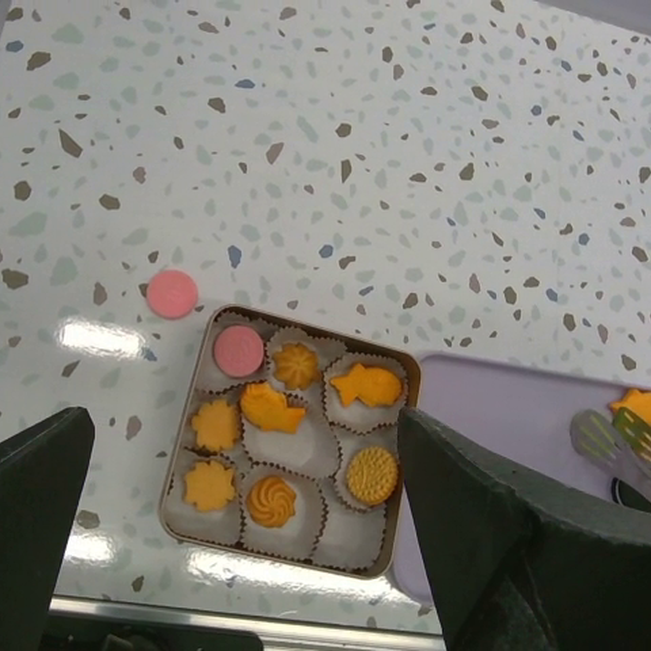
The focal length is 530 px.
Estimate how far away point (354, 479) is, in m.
0.447
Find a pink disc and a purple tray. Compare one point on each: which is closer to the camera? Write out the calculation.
Pink disc: pixel (238, 345), depth ≈ 45.1 cm
Purple tray: pixel (514, 410), depth ≈ 50.8 cm
Compare the depths: 45.1 < 50.8
Closer: pink disc
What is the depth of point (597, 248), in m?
0.571
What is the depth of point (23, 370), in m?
0.436
